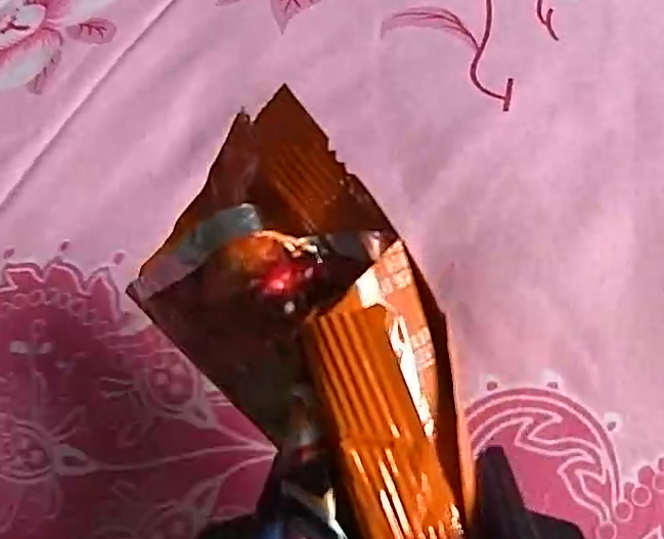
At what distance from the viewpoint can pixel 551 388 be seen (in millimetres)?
139

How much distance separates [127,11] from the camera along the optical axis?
24.5 cm

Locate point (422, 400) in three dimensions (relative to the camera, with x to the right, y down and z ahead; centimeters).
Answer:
(1.4, 2.0, 9.5)

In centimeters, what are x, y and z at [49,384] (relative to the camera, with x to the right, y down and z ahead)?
(-7.4, 2.8, 15.1)

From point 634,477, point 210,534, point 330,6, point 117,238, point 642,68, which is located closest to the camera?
point 210,534

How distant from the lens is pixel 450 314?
153 millimetres

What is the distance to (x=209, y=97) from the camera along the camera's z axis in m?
0.208

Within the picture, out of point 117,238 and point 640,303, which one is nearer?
point 640,303

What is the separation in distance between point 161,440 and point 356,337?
7.0 cm

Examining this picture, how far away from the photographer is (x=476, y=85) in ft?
0.663

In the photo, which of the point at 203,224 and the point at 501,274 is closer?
the point at 203,224

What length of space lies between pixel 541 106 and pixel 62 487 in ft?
0.591

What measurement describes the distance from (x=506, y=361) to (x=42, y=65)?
0.690 feet

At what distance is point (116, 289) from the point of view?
0.166m

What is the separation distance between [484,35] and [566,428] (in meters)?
0.151

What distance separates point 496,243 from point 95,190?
4.80 inches

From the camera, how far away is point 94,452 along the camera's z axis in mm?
140

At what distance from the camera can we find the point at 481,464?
10.1 centimetres

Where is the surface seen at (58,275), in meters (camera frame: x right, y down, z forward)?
(-0.079, 0.001, 0.170)

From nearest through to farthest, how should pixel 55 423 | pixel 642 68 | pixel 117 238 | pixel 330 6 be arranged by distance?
pixel 55 423 < pixel 117 238 < pixel 642 68 < pixel 330 6

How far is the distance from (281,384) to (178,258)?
0.029 meters

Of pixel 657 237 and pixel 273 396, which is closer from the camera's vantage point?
pixel 273 396

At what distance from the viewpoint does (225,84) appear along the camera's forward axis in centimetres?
21.2
